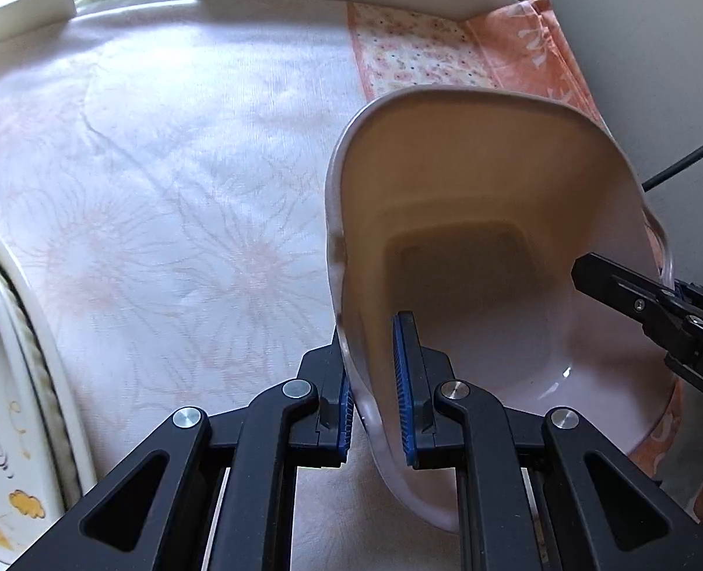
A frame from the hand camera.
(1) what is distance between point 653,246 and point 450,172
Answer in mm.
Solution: ~105 mm
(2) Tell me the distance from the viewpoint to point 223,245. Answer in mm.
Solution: ~147 mm
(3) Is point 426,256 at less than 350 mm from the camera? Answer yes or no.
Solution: yes
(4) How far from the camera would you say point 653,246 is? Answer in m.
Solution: ~0.123 m
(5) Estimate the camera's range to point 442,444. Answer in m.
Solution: ~0.069 m
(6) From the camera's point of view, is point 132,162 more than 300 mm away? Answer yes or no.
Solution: no
